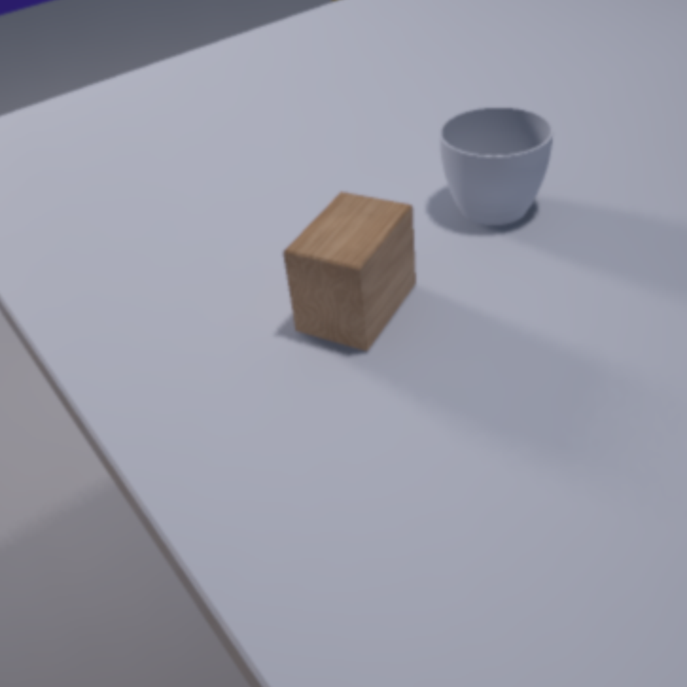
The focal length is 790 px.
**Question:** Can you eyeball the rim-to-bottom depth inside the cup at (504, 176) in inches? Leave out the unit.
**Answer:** 2

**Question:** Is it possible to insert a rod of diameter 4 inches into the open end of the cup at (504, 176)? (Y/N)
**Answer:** N

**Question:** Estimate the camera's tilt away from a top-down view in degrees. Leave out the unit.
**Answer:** 49

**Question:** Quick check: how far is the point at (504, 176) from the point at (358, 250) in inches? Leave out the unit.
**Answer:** 5

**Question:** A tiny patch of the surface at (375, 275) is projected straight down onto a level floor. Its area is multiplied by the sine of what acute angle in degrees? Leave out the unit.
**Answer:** 0

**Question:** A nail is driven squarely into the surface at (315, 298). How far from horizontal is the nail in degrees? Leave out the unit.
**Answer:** 0

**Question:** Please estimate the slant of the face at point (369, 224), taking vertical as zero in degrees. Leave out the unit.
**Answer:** 90

